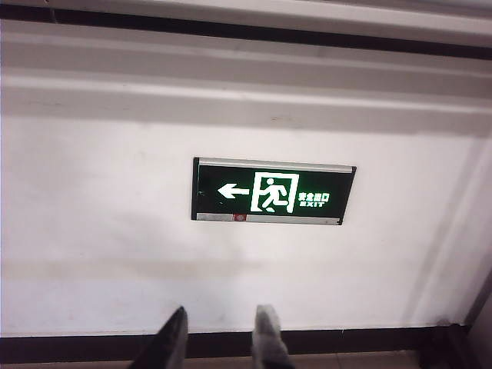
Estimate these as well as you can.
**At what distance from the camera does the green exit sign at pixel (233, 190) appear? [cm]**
79.9

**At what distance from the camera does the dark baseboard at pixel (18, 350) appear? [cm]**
95.9

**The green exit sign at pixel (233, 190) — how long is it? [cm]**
36.7

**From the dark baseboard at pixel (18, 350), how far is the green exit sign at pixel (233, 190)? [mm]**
764

